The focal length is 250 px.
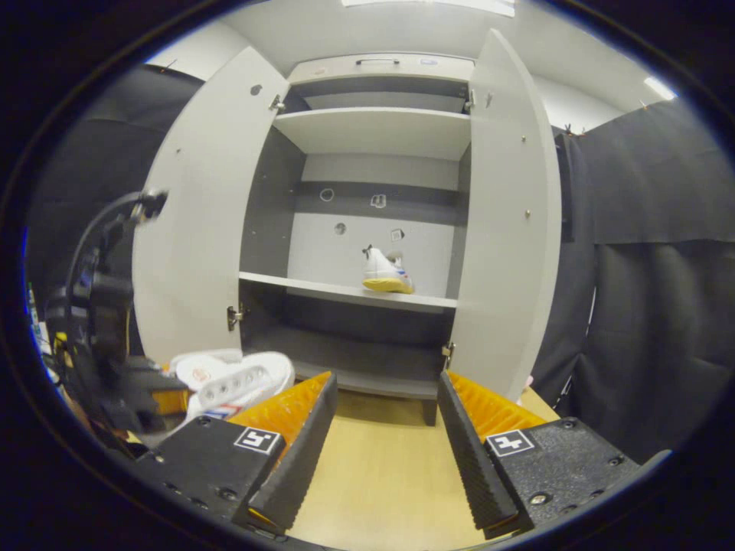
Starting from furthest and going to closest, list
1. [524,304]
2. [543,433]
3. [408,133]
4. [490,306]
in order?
[408,133]
[490,306]
[524,304]
[543,433]

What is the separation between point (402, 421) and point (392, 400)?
3.32 inches

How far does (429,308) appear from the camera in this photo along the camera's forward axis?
0.64 metres

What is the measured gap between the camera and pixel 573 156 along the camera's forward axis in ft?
2.44

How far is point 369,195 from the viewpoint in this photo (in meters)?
0.71

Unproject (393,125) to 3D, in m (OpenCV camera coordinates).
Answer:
(0.054, -0.409, 0.481)

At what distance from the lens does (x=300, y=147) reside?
0.65m

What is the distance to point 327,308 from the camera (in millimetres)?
697

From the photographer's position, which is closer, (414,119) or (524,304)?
(524,304)

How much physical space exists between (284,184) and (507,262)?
0.63 meters

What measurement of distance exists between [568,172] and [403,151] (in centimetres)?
85.2

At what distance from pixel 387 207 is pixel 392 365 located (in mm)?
499

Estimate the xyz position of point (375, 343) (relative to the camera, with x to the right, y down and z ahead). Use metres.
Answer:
(0.020, 0.206, 0.634)

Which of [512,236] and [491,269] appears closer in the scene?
[512,236]

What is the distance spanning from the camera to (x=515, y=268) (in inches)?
8.42

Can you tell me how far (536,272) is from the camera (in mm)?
173

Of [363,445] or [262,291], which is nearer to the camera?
[363,445]

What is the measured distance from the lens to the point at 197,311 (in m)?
0.36

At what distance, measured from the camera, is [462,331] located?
0.36 metres

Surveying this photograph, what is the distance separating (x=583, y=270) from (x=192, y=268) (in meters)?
1.31

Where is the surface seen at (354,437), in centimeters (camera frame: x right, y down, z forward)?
(-3.4, 35.8, 38.1)

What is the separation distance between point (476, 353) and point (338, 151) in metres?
0.73

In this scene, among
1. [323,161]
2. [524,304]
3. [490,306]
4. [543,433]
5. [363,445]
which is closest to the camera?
[543,433]
